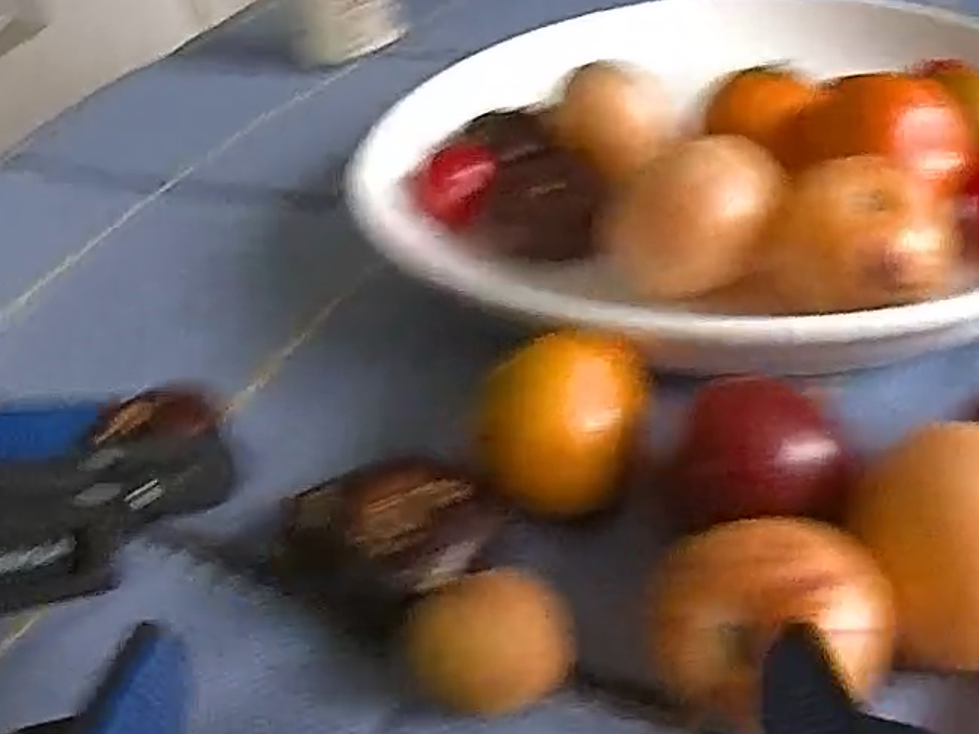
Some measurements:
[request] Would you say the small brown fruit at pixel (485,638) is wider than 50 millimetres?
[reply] No.
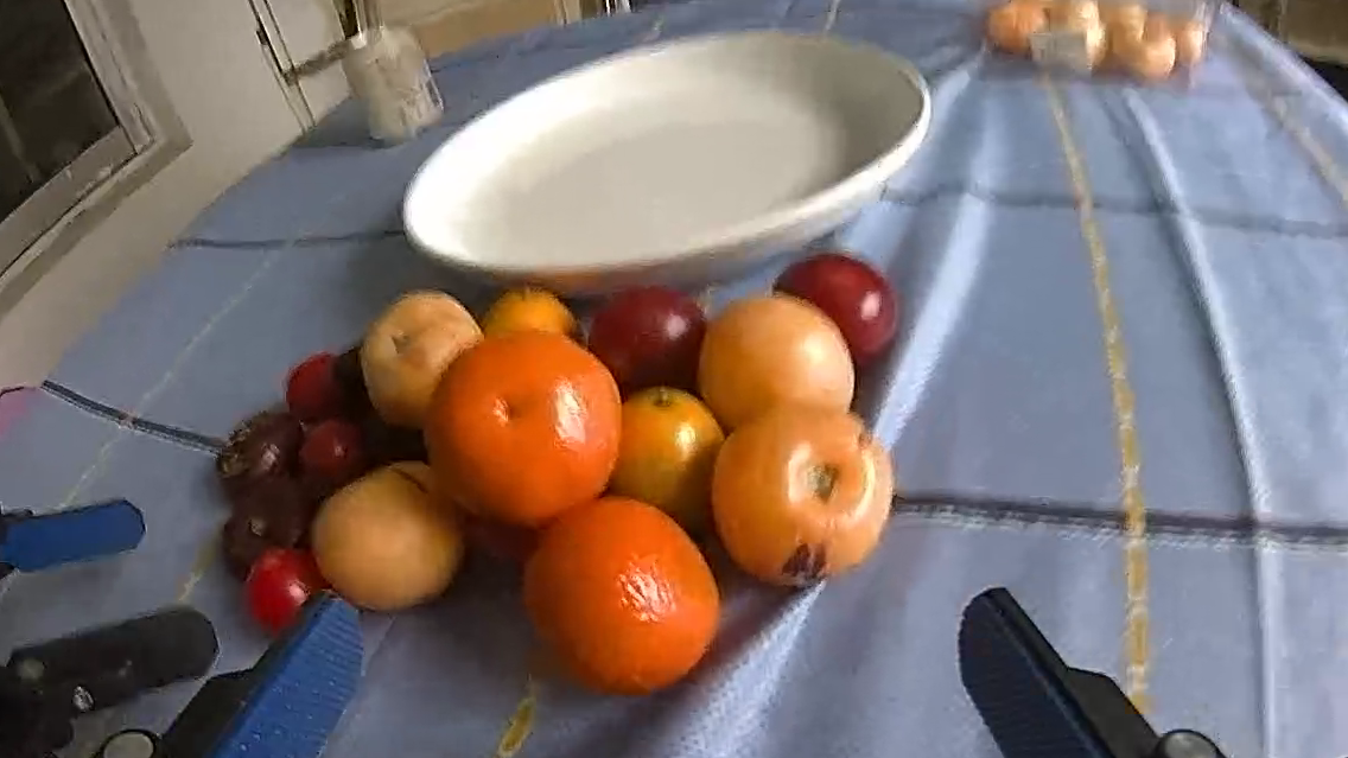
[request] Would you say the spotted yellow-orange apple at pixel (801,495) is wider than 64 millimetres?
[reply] No.
